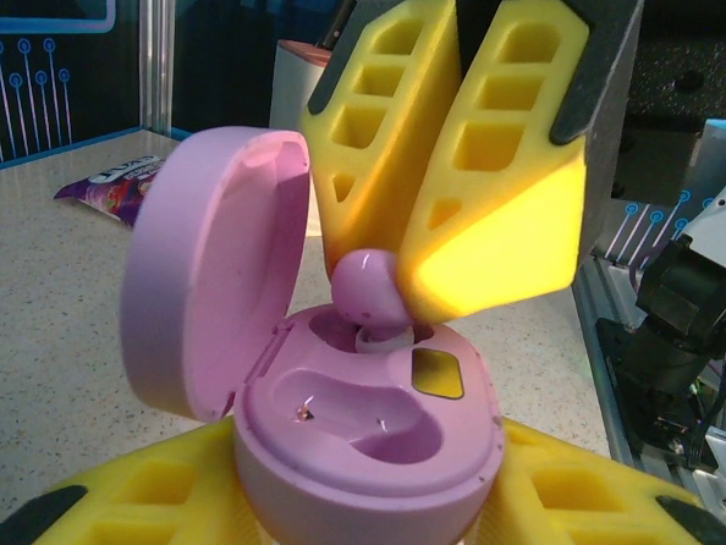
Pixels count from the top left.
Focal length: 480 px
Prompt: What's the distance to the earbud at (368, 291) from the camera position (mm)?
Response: 81 mm

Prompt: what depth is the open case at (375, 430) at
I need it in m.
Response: 0.068 m

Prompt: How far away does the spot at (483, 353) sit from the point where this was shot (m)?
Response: 0.461 m

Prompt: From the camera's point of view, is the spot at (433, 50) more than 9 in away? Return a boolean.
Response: False

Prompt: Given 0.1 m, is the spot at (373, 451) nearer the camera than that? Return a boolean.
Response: True

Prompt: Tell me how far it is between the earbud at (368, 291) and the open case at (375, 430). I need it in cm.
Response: 2.4 cm

